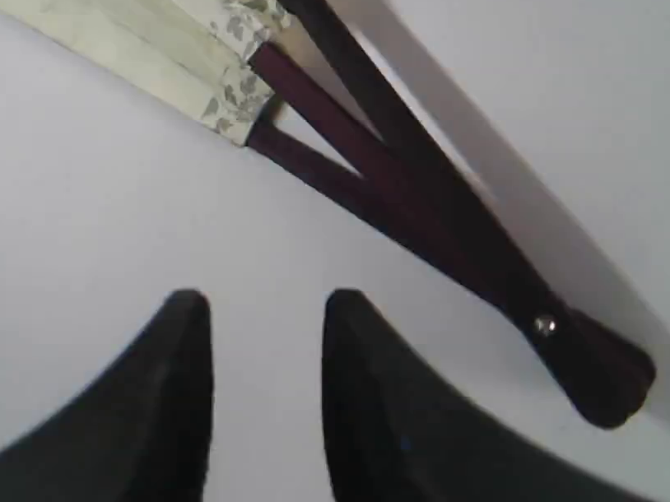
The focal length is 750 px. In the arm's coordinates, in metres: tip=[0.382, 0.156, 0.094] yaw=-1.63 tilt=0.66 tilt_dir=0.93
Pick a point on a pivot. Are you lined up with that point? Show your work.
Pivot: pixel (544, 325)
Where the gripper would land if it went straight down: (452, 275)
Gap right in the picture ≈ 0.027 m
Gap up in the picture ≈ -0.006 m
Picture right, in the arm's axes = (cos(yaw), sin(yaw)) = (cos(-1.63), sin(-1.63)) = (-0.059, -0.998)
Picture up, in the arm's axes = (-sin(yaw), cos(yaw)) = (0.998, -0.059)
Move = gap right × picture right + gap up × picture up = 0.027 × (-0.059, -0.998) + (-0.006) × (0.998, -0.059) = (-0.008, -0.027) m
New position = tip + move = (0.382, 0.156) + (-0.008, -0.027) = (0.374, 0.129) m
Distance to move = √((-0.008)² + (-0.027)²) = 0.028 m
Lined up (within 0.02 m)? 0.028 ≥ 0.02, so no
